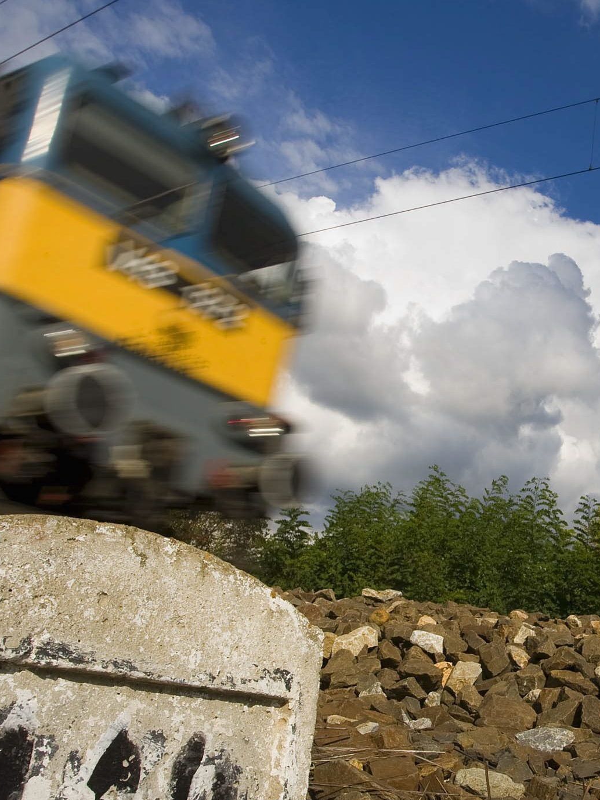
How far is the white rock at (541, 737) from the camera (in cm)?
455.5
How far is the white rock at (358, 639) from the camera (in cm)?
604.3
